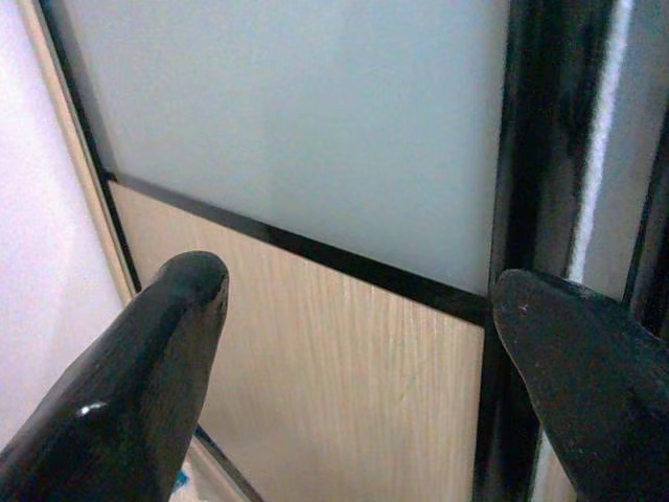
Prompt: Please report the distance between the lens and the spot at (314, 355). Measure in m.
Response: Around 0.401 m

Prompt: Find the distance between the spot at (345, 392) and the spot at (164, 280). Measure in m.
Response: Around 0.331 m

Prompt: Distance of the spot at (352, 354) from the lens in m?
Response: Around 0.354 m

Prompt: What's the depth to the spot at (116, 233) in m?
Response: Around 0.739 m

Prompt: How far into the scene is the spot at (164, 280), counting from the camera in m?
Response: Around 0.081 m

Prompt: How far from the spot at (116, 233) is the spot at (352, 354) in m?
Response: Around 0.564 m

